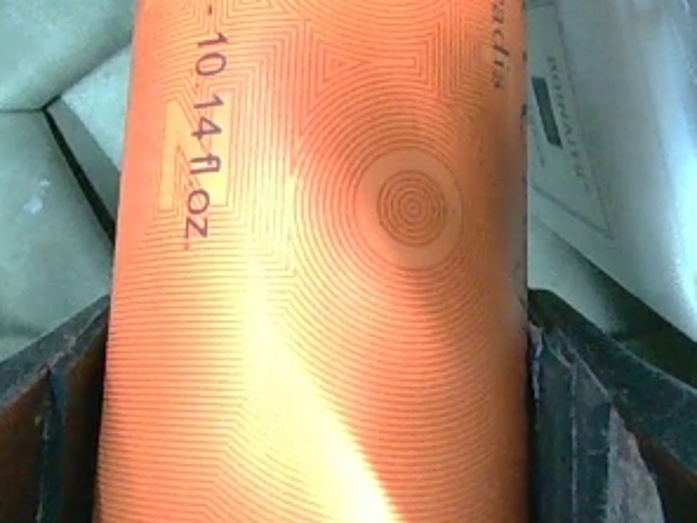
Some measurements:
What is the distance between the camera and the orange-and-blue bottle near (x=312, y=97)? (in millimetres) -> In this image, the depth of the orange-and-blue bottle near (x=312, y=97) is roughly 103 millimetres.
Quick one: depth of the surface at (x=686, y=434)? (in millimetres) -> From where the picture was taken, the surface at (x=686, y=434) is about 84 millimetres away.
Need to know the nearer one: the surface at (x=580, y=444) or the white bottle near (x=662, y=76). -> Between the surface at (x=580, y=444) and the white bottle near (x=662, y=76), the one closer to the camera is the surface at (x=580, y=444).
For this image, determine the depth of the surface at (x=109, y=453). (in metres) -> In camera coordinates, the surface at (x=109, y=453) has a depth of 0.110 metres.
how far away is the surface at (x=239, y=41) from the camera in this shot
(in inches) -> The depth of the surface at (x=239, y=41) is 4.1 inches.
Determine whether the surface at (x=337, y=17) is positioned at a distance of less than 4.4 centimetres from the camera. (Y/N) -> N.
